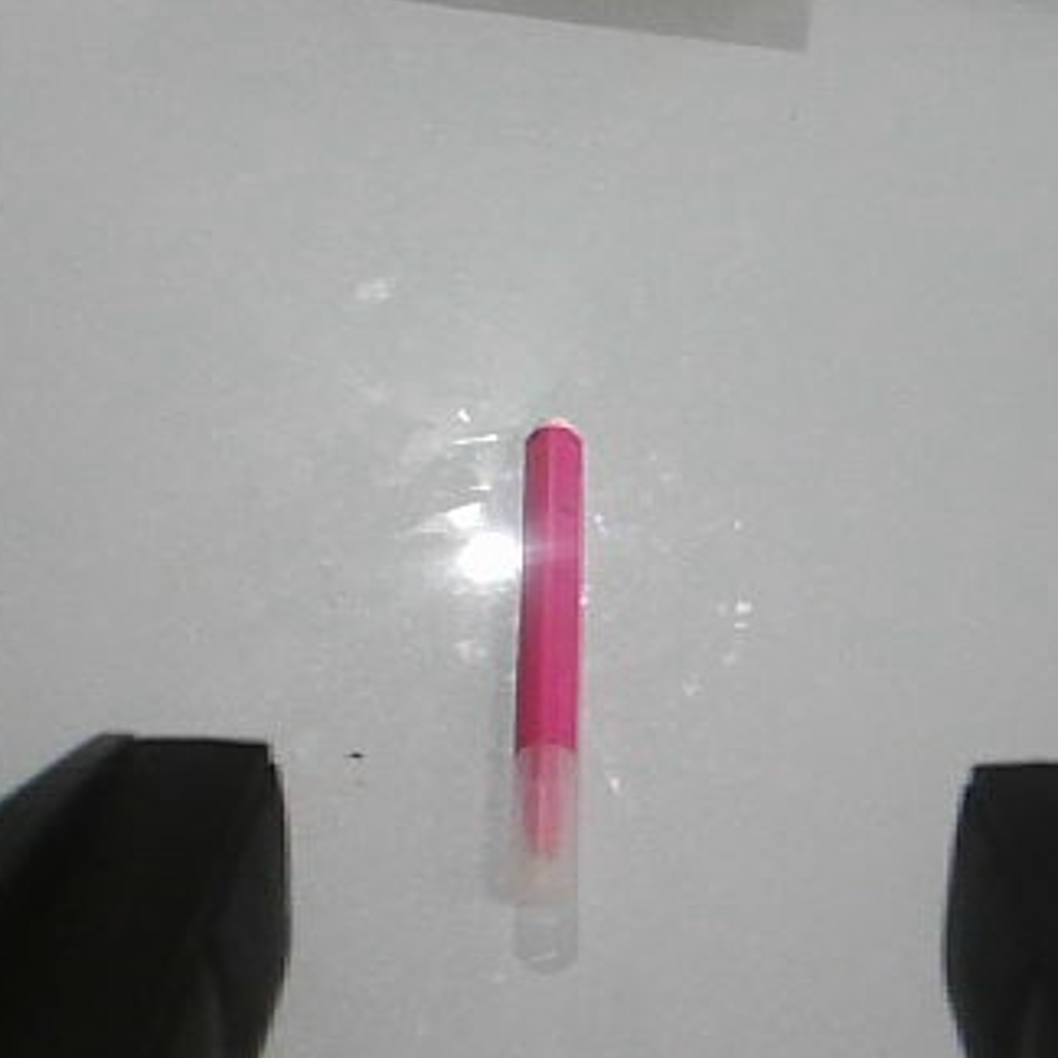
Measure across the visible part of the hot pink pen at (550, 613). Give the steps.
True size ≈ 12.9 cm
Endpoints: (544, 905), (554, 422)
Apparent size = √((554 − 544)² + (905 − 422)²) = 483 px
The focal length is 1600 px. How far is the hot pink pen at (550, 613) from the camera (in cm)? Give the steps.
Distance from the camera = focal length × true size / apparent size = 1600 × 12.9 / 483 = 42.7 cm
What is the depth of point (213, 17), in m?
0.53
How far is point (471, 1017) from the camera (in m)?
0.36
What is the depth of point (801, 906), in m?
0.38
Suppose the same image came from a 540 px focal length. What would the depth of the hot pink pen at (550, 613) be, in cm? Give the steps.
Distance from the camera = focal length × true size / apparent size = 540 × 12.9 / 483 = 14.4 cm
